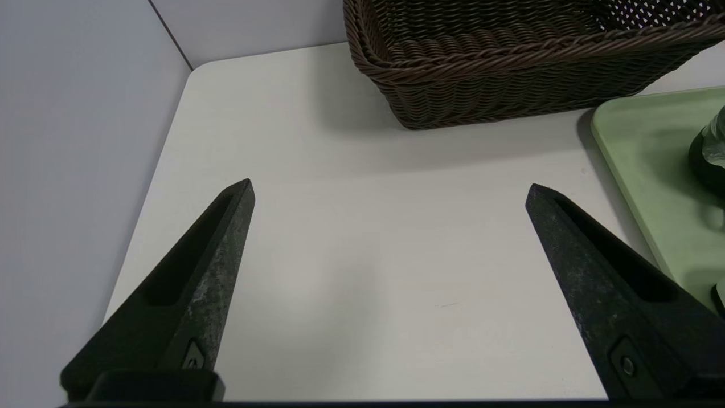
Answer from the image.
the spot at pixel column 49, row 298 camera distance ... 259 mm.
straight-line distance the spot at pixel column 685, row 273 to the spot at pixel column 49, row 298 ... 450 mm.
distance from camera to the spot at pixel column 678, row 235 ... 271 mm.
the spot at pixel column 224, row 207 z-depth ... 102 mm.
farther from lens, the spot at pixel column 685, row 273 or the spot at pixel column 658, row 336 ... The spot at pixel column 685, row 273.
the spot at pixel column 521, row 272 depth value ... 274 mm.
